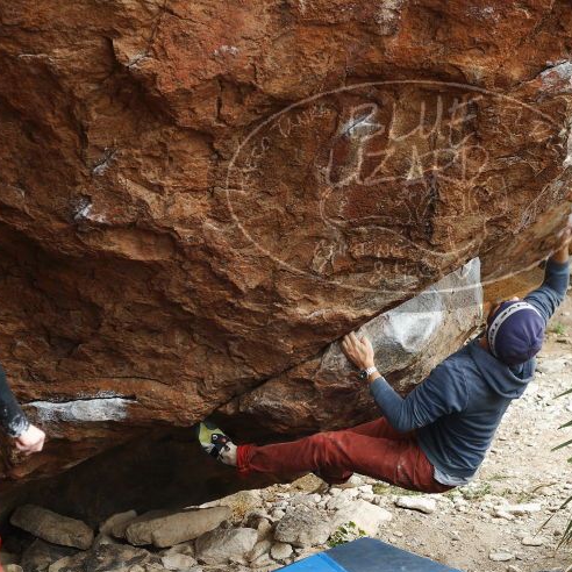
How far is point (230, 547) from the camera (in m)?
5.23
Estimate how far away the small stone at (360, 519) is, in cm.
551.6
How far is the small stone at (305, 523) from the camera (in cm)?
535.9
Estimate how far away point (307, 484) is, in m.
6.07
